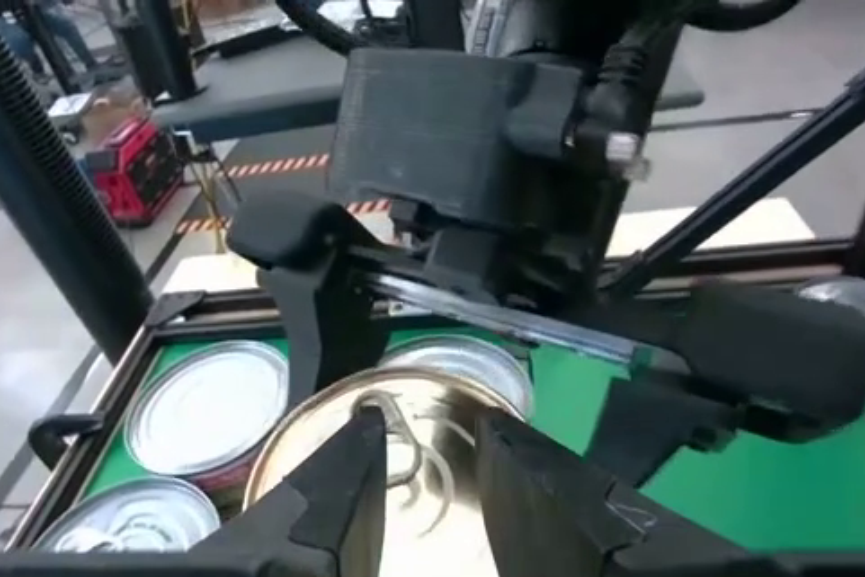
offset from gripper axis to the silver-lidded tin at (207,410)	left 93 mm and down 78 mm
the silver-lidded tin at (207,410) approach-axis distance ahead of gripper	154 mm
